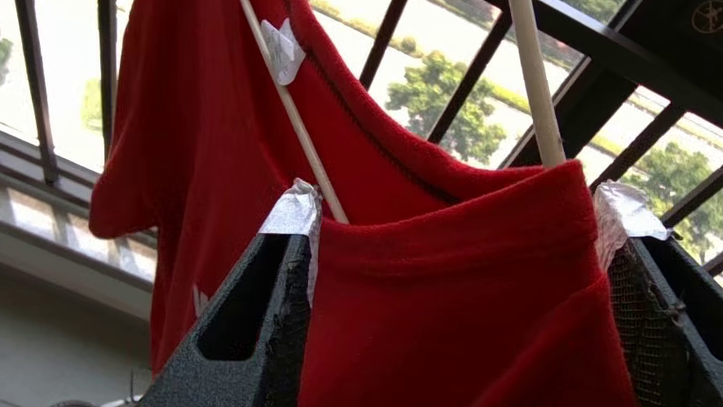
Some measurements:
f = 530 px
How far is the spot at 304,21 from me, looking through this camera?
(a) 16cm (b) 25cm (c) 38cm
a
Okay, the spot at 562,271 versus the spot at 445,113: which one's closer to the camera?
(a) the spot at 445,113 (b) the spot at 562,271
b
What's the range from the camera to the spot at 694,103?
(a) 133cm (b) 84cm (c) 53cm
c
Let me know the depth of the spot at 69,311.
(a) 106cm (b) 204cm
a
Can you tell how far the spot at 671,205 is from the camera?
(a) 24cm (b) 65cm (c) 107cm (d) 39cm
b
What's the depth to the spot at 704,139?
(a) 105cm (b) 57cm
b
